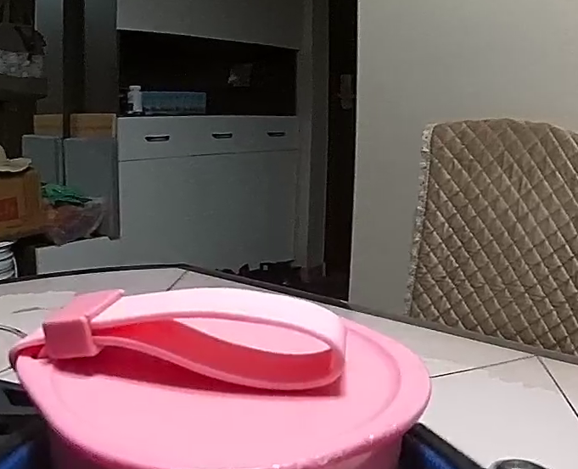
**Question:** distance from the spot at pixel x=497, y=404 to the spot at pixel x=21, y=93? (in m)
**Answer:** around 2.30m

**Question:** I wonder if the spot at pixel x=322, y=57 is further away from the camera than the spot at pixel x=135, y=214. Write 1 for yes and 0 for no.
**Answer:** 1

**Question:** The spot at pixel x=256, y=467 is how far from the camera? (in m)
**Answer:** around 0.10m

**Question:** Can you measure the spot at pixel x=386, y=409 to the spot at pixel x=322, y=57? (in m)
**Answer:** around 3.27m

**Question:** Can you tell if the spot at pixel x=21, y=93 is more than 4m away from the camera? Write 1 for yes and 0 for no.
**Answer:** 0

